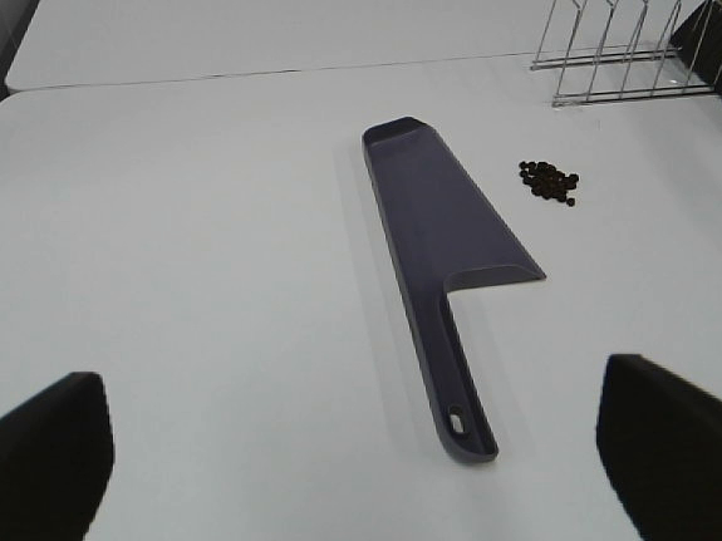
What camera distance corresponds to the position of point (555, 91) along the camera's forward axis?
0.637m

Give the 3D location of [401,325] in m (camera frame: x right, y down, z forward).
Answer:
(0.029, 0.039, 0.445)

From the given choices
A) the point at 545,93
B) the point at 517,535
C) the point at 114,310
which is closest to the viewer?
the point at 517,535

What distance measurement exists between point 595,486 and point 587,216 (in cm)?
23.1

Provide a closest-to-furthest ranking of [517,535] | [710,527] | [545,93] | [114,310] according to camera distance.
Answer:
[710,527] → [517,535] → [114,310] → [545,93]

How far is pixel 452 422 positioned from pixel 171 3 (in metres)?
0.629

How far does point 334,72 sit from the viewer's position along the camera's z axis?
2.153ft

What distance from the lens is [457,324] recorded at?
1.458 feet

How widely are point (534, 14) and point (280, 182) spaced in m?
0.413

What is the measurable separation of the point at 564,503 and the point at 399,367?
0.126 metres

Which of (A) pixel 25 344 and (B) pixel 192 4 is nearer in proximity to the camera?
(A) pixel 25 344

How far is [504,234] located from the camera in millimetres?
498

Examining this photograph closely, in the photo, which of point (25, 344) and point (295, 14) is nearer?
point (25, 344)

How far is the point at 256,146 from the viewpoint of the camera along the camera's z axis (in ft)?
1.879

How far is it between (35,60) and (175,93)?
0.567 ft

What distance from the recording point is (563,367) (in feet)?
1.389

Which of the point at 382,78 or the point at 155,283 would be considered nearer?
the point at 155,283

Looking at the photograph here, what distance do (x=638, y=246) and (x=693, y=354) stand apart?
10.1 cm

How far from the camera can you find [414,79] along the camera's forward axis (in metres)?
0.647

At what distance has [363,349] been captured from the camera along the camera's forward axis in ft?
1.413

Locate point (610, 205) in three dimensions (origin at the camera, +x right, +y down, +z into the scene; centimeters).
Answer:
(21.0, -5.5, 52.6)

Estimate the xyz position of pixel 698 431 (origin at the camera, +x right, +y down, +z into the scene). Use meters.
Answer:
(0.049, 0.023, 0.093)

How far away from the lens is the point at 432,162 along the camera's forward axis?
554mm
